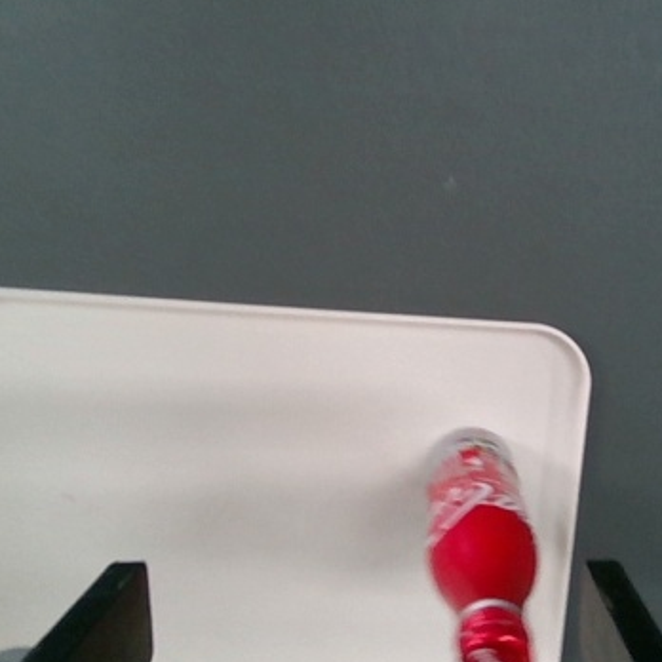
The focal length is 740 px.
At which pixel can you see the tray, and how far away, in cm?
<206, 474>, 42.2 cm
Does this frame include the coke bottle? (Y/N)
Y
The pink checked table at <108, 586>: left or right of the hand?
Not in frame
